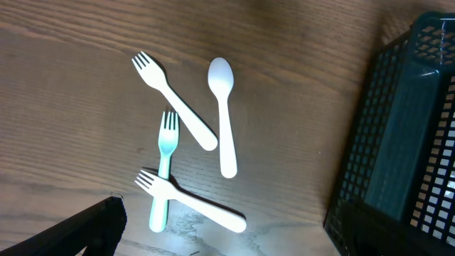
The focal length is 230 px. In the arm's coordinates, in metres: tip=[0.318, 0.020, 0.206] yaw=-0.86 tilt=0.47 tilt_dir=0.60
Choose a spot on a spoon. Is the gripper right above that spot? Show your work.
Spoon: at (220, 71)
Going straight down, the gripper lands at: (219, 154)
Gap right in the image ≈ 0.001 m
Gap up in the image ≈ 0.110 m
Image right, in the arm's axes = (cos(yaw), sin(yaw)) = (cos(-0.86), sin(-0.86)) = (0.652, -0.758)
Image up, in the arm's axes = (-sin(yaw), cos(yaw)) = (0.758, 0.652)
Move = gap right × image right + gap up × image up = 0.001 × (0.652, -0.758) + 0.110 × (0.758, 0.652) = (0.084, 0.071) m
Goal = tip + move = (0.318, 0.020) + (0.084, 0.071) = (0.402, 0.091) m
Distance to move = √(0.084² + 0.071²) = 0.110 m
Lined up (within 0.02 m)? 0.110 ≥ 0.02, so no
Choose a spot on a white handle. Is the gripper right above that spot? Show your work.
White handle: at (204, 136)
Going straight down, the gripper lands at: (219, 154)
Gap right in the image ≈ -0.020 m
Gap up in the image ≈ 0.024 m
Image right, in the arm's axes = (cos(yaw), sin(yaw)) = (cos(-0.86), sin(-0.86)) = (0.652, -0.758)
Image up, in the arm's axes = (-sin(yaw), cos(yaw)) = (0.758, 0.652)
Move = gap right × image right + gap up × image up = -0.020 × (0.652, -0.758) + 0.024 × (0.758, 0.652) = (0.005, 0.031) m
Goal = tip + move = (0.318, 0.020) + (0.005, 0.031) = (0.323, 0.051) m
Distance to move = √(0.005² + 0.031²) = 0.031 m
Lined up (within 0.02 m)? 0.031 ≥ 0.02, so no
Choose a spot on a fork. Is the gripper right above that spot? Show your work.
Fork: at (149, 70)
Going straight down, the gripper lands at: (219, 154)
Gap right in the image ≈ -0.092 m
Gap up in the image ≈ 0.109 m
Image right, in the arm's axes = (cos(yaw), sin(yaw)) = (cos(-0.86), sin(-0.86)) = (0.652, -0.758)
Image up, in the arm's axes = (-sin(yaw), cos(yaw)) = (0.758, 0.652)
Move = gap right × image right + gap up × image up = -0.092 × (0.652, -0.758) + 0.109 × (0.758, 0.652) = (0.023, 0.141) m
Goal = tip + move = (0.318, 0.020) + (0.023, 0.141) = (0.341, 0.161) m
Distance to move = √(0.023² + 0.141²) = 0.143 m
Lined up (within 0.02 m)? 0.143 ≥ 0.02, so no
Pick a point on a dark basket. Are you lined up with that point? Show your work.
Dark basket: at (397, 174)
Going straight down, the gripper lands at: (219, 154)
Gap right in the image ≈ 0.248 m
Gap up in the image ≈ -0.028 m
Image right, in the arm's axes = (cos(yaw), sin(yaw)) = (cos(-0.86), sin(-0.86)) = (0.652, -0.758)
Image up, in the arm's axes = (-sin(yaw), cos(yaw)) = (0.758, 0.652)
Move = gap right × image right + gap up × image up = 0.248 × (0.652, -0.758) + (-0.028) × (0.758, 0.652) = (0.140, -0.206) m
Goal = tip + move = (0.318, 0.020) + (0.140, -0.206) = (0.458, -0.186) m
Distance to move = √(0.140² + (-0.206)²) = 0.249 m
Lined up (within 0.02 m)? 0.249 ≥ 0.02, so no
